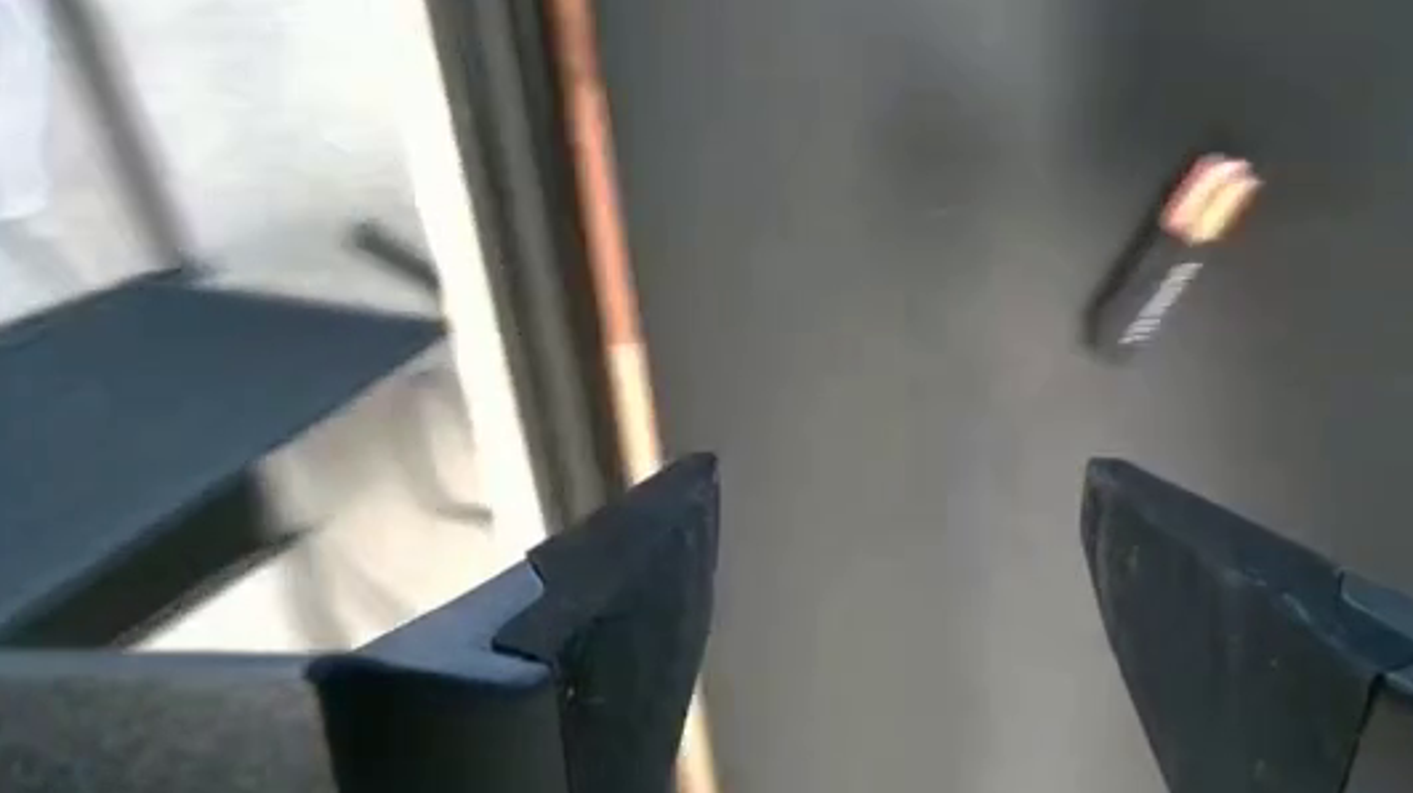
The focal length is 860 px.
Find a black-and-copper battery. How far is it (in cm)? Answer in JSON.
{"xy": [1212, 192], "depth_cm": 16.2}
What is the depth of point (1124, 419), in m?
0.187
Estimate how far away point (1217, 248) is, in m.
0.168
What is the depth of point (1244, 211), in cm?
16.4
